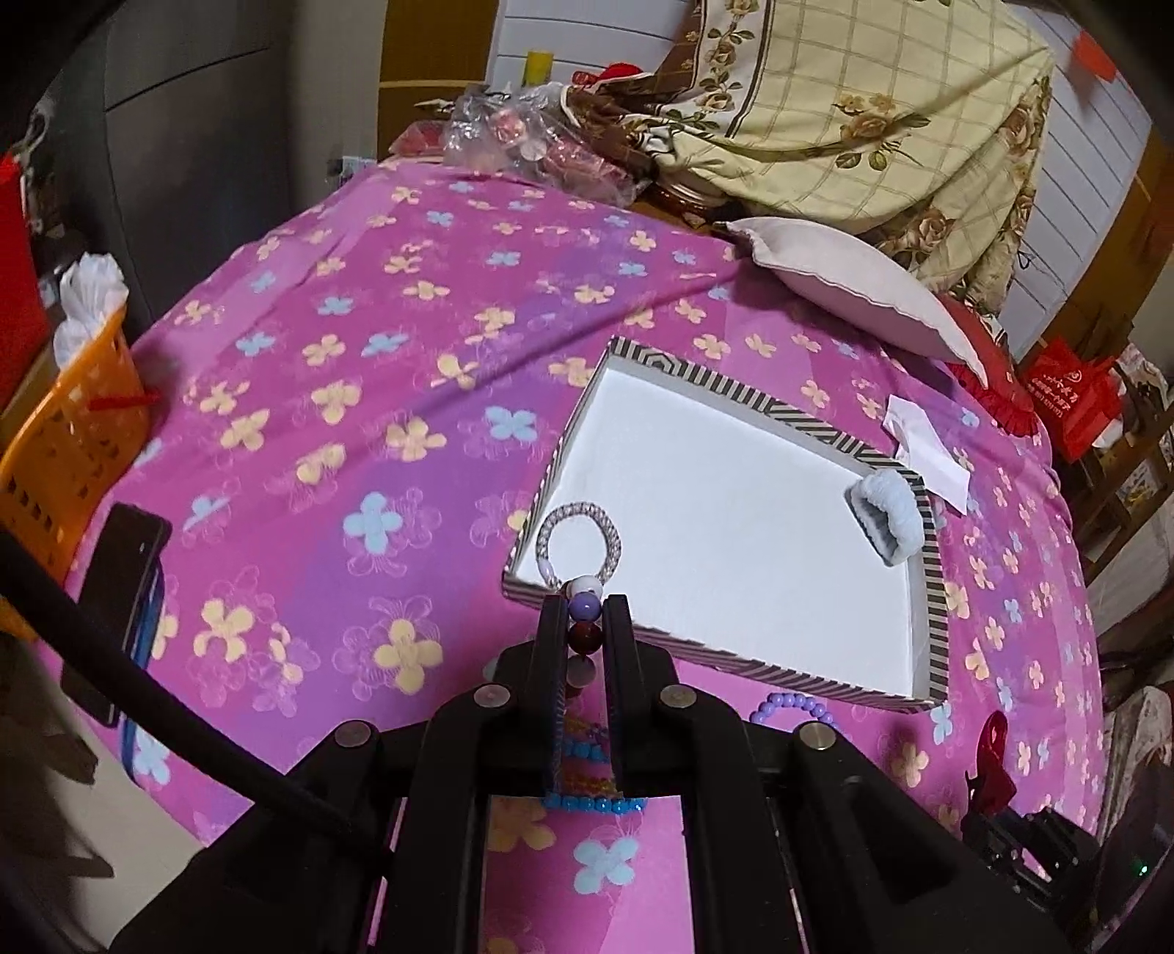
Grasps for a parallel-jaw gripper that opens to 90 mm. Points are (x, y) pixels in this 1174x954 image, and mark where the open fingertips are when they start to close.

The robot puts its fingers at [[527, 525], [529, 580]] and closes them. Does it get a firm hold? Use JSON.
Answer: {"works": false, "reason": "too_narrow"}

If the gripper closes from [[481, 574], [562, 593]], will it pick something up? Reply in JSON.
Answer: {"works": true}

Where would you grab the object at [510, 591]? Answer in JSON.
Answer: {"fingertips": [[497, 544], [548, 549]]}

